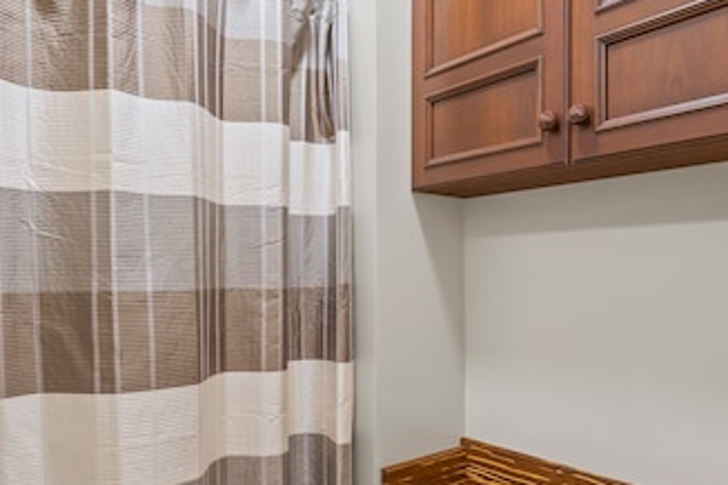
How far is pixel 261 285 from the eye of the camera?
1.24m

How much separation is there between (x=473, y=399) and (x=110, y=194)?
1153 mm

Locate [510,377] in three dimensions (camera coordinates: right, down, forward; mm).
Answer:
(399, 381, 1507)

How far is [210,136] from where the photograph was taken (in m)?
1.21

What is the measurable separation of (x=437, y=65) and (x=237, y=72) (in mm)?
515

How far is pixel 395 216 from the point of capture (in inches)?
56.7

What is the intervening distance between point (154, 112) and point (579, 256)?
1.07 m

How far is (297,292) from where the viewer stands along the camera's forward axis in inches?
52.7

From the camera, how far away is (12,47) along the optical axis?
0.95m

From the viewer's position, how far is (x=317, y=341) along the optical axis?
1.35 metres

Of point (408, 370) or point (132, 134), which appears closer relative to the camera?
point (132, 134)

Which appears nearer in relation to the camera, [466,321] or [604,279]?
[604,279]

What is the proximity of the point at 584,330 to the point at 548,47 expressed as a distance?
26.9 inches

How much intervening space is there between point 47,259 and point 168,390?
13.6 inches

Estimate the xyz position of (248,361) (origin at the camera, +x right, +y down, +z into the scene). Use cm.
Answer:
(-28, 29, 123)

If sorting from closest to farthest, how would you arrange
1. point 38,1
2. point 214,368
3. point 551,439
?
1. point 38,1
2. point 214,368
3. point 551,439

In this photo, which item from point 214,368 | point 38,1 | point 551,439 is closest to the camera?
point 38,1

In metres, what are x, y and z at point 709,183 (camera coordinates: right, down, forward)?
(0.73, -0.12, 1.22)

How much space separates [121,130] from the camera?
1.02 meters

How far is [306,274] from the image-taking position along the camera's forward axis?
4.43 ft

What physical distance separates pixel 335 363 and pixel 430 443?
40 centimetres

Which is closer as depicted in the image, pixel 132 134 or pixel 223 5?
pixel 132 134

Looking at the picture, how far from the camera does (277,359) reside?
125cm
